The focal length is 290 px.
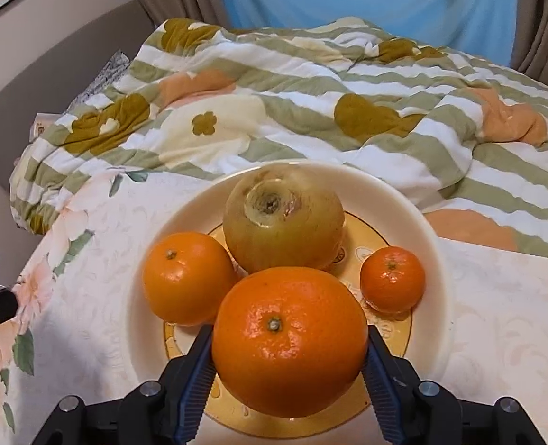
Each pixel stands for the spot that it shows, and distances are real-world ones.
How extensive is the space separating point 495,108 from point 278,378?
2.333 ft

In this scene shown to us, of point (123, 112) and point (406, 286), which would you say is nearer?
point (406, 286)

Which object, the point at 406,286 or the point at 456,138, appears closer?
the point at 406,286

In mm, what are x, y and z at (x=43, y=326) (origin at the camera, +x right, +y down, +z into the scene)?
(-244, 98, 219)

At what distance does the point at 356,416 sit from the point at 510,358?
4.21 inches

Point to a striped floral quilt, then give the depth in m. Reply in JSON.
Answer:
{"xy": [382, 91], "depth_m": 0.640}

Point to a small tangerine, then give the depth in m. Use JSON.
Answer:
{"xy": [392, 279], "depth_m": 0.141}

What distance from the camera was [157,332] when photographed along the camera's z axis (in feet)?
0.574

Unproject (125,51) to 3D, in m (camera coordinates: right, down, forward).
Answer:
(-0.748, -0.887, 1.151)

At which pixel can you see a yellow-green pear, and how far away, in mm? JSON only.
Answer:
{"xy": [285, 219], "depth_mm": 146}

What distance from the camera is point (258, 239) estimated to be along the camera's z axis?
14.9cm

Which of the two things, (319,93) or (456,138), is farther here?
(319,93)

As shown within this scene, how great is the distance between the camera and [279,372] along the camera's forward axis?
80mm

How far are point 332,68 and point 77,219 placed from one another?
751mm

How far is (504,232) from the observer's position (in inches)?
12.40

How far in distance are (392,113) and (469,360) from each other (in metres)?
0.532

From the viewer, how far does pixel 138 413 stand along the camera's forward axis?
0.186 feet

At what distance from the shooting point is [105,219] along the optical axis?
0.284 meters

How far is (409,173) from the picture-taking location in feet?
1.258

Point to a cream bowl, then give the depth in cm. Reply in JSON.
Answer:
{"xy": [434, 267], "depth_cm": 14.1}

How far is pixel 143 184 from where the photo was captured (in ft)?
0.993
